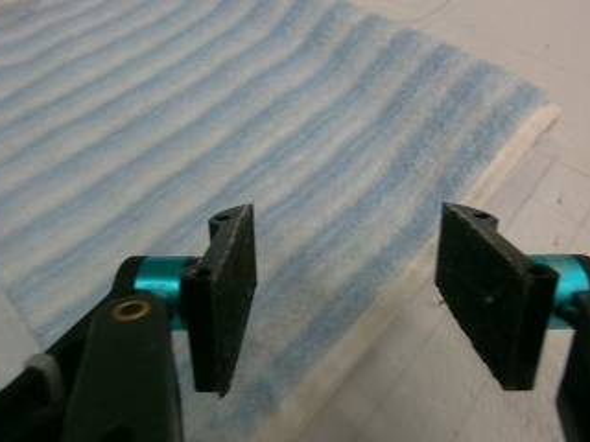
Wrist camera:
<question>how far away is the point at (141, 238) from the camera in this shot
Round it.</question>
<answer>The point at (141, 238) sits about 0.14 m away.</answer>
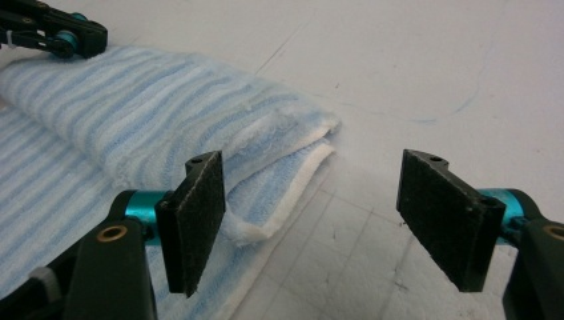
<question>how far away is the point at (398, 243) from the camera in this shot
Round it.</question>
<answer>The point at (398, 243) sits about 0.12 m away.</answer>
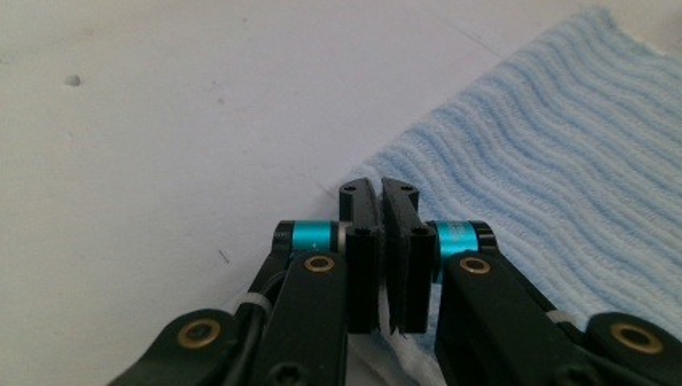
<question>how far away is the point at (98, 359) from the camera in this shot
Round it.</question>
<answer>The point at (98, 359) sits about 0.09 m away.</answer>
